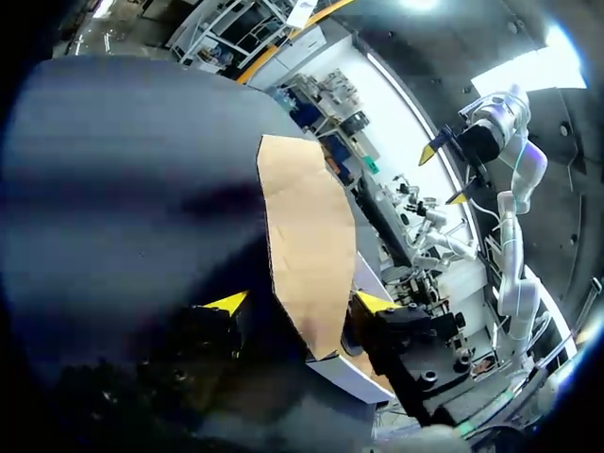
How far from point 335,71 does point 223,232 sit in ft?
17.521

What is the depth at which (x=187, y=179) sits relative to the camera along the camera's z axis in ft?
0.546

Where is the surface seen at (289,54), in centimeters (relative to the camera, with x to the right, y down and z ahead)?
(-28.3, -330.9, 290.7)

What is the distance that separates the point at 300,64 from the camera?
3468 millimetres

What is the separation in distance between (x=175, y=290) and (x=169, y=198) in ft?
0.254

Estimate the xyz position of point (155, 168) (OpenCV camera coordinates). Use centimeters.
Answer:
(-13.4, -4.8, 13.9)

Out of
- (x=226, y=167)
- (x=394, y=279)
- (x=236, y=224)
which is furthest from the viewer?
(x=394, y=279)

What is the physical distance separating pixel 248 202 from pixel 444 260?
72.64 inches

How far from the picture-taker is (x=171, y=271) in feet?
0.373

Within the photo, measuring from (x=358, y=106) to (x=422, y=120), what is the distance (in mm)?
1579

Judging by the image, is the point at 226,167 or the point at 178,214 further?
the point at 226,167

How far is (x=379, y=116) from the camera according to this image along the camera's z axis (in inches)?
158.65

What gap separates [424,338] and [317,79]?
17.637 ft

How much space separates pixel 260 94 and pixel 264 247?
1.834 feet

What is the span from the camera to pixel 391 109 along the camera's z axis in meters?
3.878

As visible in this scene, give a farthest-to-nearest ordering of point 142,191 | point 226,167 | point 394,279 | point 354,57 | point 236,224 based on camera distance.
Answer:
point 354,57, point 394,279, point 226,167, point 236,224, point 142,191

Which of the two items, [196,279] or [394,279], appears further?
[394,279]

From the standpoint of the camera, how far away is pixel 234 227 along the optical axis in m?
0.188

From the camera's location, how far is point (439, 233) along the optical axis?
1284mm

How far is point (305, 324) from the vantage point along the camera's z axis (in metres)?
0.102

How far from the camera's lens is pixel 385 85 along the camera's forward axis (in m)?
3.691

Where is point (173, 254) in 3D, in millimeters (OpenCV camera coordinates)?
(-95, 24, 121)

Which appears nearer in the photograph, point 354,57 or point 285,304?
point 285,304
